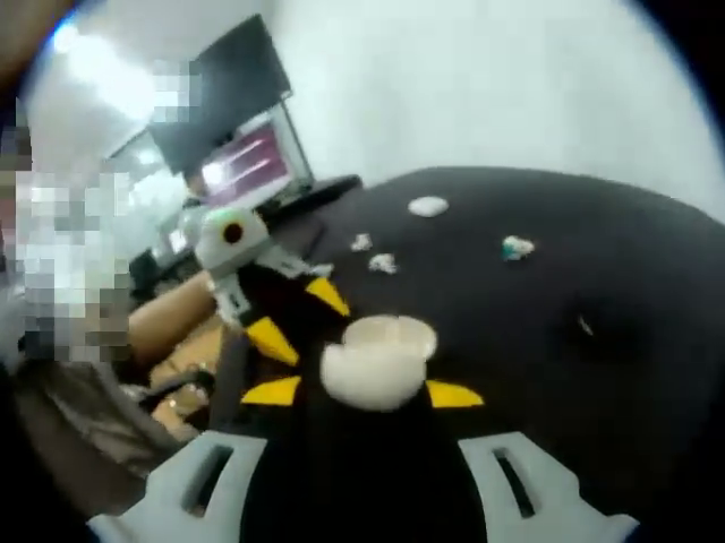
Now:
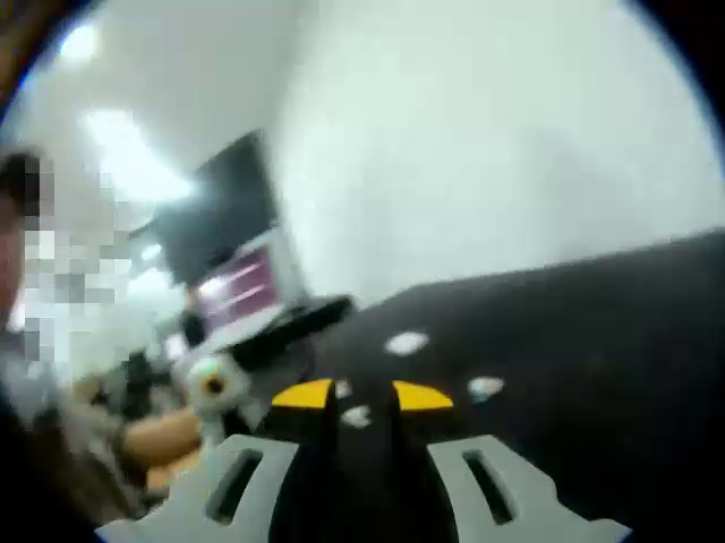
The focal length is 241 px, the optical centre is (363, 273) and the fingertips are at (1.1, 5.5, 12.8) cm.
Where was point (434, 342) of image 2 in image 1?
[458, 207]
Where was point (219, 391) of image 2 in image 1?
[235, 241]
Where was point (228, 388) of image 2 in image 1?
[245, 236]
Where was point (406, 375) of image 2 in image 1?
[431, 232]
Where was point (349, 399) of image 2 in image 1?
[371, 250]
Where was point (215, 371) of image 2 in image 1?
[230, 217]
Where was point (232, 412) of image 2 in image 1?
[249, 264]
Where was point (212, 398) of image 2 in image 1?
[228, 249]
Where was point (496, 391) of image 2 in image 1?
[527, 252]
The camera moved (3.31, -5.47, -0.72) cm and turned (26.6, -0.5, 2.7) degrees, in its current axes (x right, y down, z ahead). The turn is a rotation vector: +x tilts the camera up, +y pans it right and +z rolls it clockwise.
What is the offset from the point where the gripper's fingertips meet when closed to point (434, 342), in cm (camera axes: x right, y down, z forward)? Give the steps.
Match in image 1: (458, 207)
Lens distortion: too large to triangulate
Depth: about 36.3 cm
Right of the camera: about 11.4 cm
Down from the camera: about 11.1 cm
Offset = (right, down, depth) - fingertips = (11.4, 11.1, 36.3) - (1.1, 5.5, 12.8) = (10.3, 5.6, 23.5) cm
Is that point where the fingertips would close? no
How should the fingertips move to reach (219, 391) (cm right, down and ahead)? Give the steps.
Match in image 1: (235, 241)
Lens distortion: too large to triangulate
Depth: about 21.0 cm
Right of the camera: about -16.1 cm
Down from the camera: about 13.3 cm
Offset = (right, down, depth) - fingertips = (-16.1, 13.3, 21.0) - (1.1, 5.5, 12.8) = (-17.2, 7.8, 8.2) cm
Is that point where the fingertips would close? no
